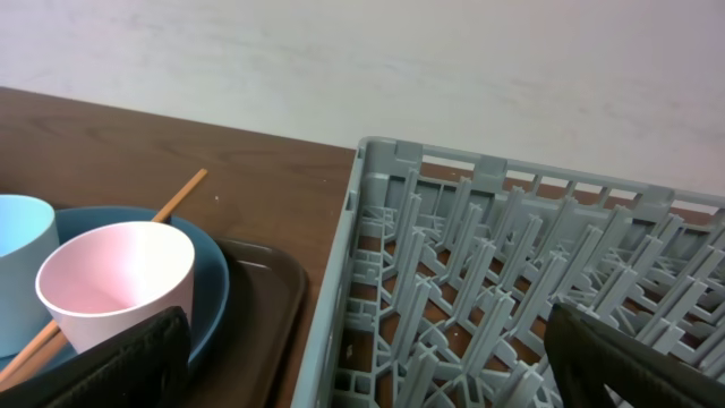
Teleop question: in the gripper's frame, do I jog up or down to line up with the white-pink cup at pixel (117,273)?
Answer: Down.
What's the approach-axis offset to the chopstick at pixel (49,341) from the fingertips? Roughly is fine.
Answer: 4 in.
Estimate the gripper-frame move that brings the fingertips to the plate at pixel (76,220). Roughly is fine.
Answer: 9 in to the left, 3 in down, 8 in forward.
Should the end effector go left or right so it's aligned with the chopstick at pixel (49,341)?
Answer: Left.
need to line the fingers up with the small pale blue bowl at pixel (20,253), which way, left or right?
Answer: Left.
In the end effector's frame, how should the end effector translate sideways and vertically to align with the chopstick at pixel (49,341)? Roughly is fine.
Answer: 8 in to the left, 4 in down.
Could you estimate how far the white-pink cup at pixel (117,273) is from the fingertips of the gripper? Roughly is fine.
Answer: 8 in.
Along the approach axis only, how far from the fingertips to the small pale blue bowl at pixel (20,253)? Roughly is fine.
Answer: 4 in.
